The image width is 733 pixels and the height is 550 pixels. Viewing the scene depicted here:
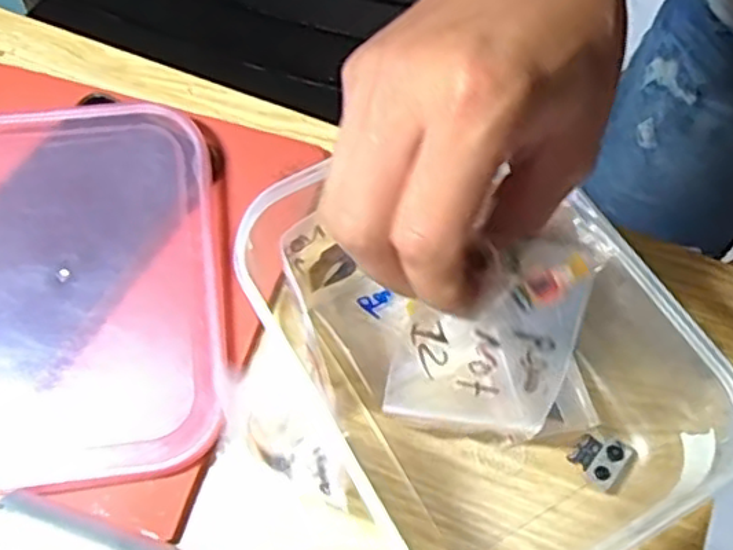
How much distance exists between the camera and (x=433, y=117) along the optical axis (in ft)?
0.73

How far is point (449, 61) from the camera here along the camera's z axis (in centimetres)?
22.2

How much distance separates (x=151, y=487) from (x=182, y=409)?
3.2 centimetres

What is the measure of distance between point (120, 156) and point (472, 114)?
0.629 ft

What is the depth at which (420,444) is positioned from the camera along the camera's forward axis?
32.1cm

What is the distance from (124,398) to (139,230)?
0.244 feet

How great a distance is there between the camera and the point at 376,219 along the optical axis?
0.782ft

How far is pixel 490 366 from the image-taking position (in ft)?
0.91

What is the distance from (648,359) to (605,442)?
0.149 feet

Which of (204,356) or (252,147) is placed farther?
(252,147)

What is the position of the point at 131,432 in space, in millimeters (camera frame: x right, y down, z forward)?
(-94, 63, 302)

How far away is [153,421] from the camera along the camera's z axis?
30.5cm

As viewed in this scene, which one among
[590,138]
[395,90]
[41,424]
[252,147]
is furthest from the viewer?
[252,147]

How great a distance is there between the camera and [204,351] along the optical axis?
0.32m

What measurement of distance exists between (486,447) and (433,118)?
155mm

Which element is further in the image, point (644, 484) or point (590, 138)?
point (644, 484)

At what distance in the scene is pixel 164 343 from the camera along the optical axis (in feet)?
1.05

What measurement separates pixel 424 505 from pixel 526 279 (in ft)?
0.35

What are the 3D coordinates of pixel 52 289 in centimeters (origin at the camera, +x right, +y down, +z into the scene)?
(-13.2, 0.6, 31.8)

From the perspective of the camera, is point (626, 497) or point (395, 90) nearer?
point (395, 90)

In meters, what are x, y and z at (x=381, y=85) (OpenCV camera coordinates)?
(0.005, -0.058, 0.237)

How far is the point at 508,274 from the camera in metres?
0.26

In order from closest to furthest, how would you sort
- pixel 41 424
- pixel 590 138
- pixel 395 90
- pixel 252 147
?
1. pixel 395 90
2. pixel 590 138
3. pixel 41 424
4. pixel 252 147
